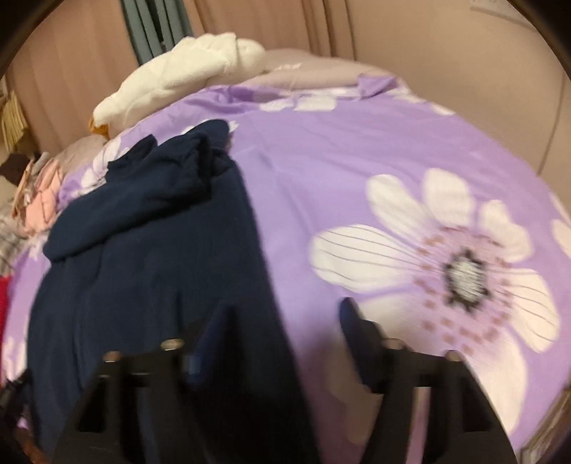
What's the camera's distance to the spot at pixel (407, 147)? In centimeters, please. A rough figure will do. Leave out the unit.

21

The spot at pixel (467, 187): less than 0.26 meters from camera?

Yes.

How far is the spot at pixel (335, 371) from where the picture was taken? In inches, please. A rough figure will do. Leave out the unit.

4

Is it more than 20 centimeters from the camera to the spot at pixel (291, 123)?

Yes.

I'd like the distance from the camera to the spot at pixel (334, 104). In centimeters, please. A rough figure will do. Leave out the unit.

32

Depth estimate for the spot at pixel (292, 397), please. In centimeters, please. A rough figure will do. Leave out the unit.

9

